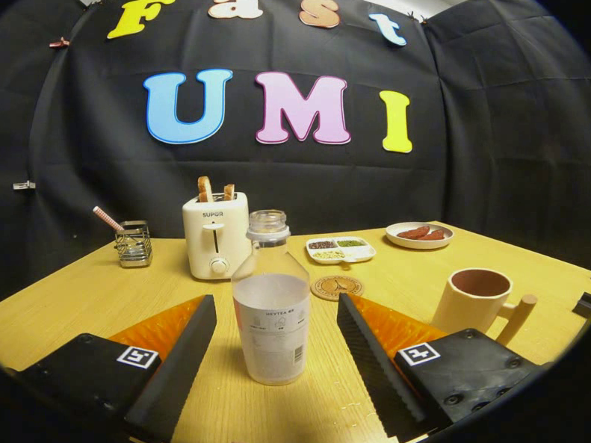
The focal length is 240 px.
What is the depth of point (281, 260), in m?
0.171
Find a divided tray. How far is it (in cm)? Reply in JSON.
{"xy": [340, 249], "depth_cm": 56.2}
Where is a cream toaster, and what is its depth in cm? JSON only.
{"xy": [215, 236], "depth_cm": 41.2}
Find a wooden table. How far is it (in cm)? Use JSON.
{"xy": [94, 300], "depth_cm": 30.9}
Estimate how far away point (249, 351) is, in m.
0.175
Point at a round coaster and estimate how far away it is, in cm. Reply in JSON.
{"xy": [337, 287], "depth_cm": 41.3}
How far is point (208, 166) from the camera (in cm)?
75.0
